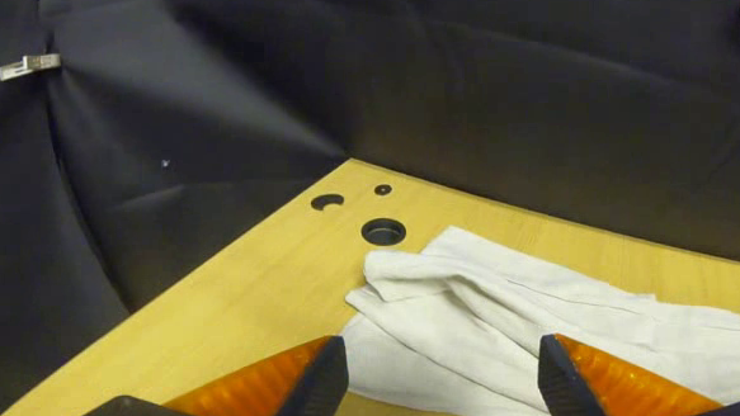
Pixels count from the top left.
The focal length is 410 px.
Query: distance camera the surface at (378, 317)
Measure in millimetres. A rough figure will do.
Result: roughly 379 mm
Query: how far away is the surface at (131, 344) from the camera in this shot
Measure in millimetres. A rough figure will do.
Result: roughly 343 mm
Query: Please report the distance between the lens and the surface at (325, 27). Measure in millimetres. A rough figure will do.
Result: roughly 413 mm
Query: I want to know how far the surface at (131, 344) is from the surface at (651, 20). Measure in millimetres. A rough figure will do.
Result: roughly 579 mm
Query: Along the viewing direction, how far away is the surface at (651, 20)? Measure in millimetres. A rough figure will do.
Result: roughly 227 mm
